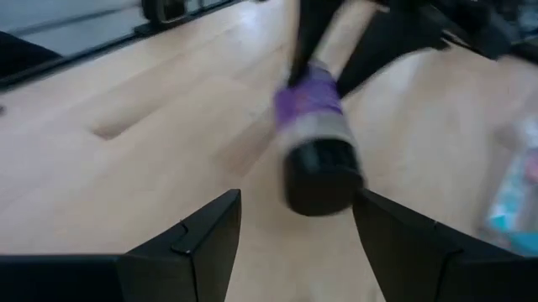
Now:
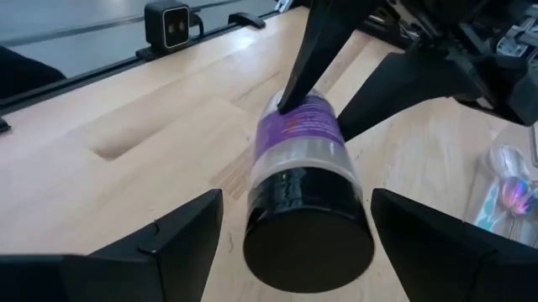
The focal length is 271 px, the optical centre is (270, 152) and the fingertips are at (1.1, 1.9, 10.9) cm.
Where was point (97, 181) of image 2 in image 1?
[96, 162]
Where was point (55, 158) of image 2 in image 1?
[53, 140]
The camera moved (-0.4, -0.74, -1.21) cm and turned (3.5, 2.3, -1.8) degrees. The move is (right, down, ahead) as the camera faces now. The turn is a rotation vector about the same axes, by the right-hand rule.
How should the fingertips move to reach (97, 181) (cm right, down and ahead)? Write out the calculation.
Match in image 1: (96, 162)
Lens distortion: small
With the camera's turn undone = (96, 162) rotated by (-3.5, -2.3, 1.8) degrees = (79, 173)
Shift in x = 79 - 97 = -18 px
Pixels from centre = 79 - 270 = -191 px
Depth = (focal length * move right - pixels from centre * move ahead) / shift = (271 * (-0.4) - (-191) * (-1.21)) / (-18) = (-108.4 - 231.11) / (-18) = -339.51 / (-18) = 18.9 cm
Right of the camera = (x - centre x) * depth / focal length = (97 - 270) * 18.9 / 271 = -12.1 cm
Down from the camera = (y - centre y) * depth / focal length = (181 - 152) * 18.9 / 271 = 2.0 cm
From the fingertips = (right, down, depth) - fingertips = (-12.1, 2.0, 18.9) - (1.1, 1.9, 10.9) = (-13.2, 0.1, 8.0) cm
Between the fingers? no
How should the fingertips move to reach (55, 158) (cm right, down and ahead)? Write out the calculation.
Match in image 1: (53, 140)
Lens distortion: small
With the camera's turn undone = (53, 140) rotated by (-3.5, -2.3, 1.8) degrees = (35, 149)
Shift in x = 35 - 55 = -20 px
Pixels from centre = 35 - 270 = -235 px
Depth = (focal length * move right - pixels from centre * move ahead) / shift = (271 * (-0.4) - (-235) * (-1.21)) / (-20) = (-108.4 - 284.35) / (-20) = -392.75 / (-20) = 19.6 cm
Right of the camera ~ -15.7 cm
Down from the camera ~ 0.5 cm
From the fingertips = (right, down, depth) - fingertips = (-15.7, 0.5, 19.6) - (1.1, 1.9, 10.9) = (-16.8, -1.4, 8.7) cm
Between the fingers? no
